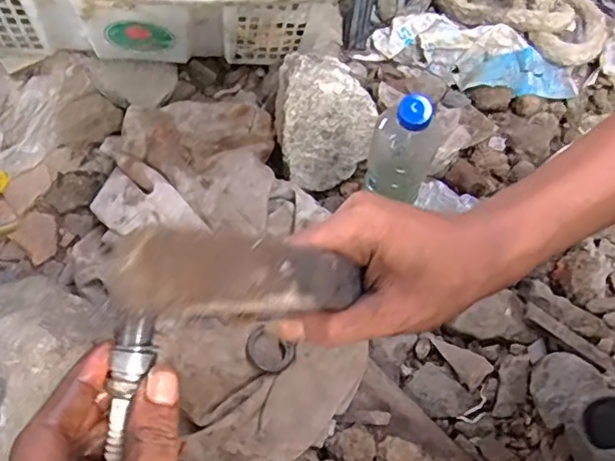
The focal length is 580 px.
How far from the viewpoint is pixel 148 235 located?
0.178 meters

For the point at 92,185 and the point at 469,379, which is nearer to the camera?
the point at 469,379

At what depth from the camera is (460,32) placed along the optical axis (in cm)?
78.9

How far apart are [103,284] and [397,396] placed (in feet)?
1.062

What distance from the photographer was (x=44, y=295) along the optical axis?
503 mm

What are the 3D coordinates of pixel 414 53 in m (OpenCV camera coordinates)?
(0.141, -0.233, 0.764)

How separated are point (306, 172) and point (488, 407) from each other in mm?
339

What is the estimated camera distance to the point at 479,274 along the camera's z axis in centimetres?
30.7

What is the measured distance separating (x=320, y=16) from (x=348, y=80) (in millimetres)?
174

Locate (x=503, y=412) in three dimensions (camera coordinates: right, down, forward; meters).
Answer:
(0.207, 0.192, 0.606)

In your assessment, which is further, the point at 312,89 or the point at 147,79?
the point at 147,79

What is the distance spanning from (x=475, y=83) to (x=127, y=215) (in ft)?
1.495

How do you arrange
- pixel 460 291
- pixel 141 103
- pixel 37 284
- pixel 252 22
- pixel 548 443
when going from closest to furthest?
pixel 460 291, pixel 37 284, pixel 548 443, pixel 252 22, pixel 141 103

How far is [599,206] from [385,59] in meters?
0.520

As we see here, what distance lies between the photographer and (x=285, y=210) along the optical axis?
24.46 inches

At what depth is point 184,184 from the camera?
2.079 ft

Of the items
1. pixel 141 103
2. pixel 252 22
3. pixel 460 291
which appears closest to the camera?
pixel 460 291

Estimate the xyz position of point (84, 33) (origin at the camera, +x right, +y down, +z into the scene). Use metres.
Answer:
(-0.251, -0.222, 0.667)

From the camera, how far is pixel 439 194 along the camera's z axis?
0.708 m

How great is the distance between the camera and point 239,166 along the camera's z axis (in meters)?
0.629

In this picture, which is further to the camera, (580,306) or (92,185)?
(92,185)

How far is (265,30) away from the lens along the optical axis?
2.259 feet

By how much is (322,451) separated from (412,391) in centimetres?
11.4
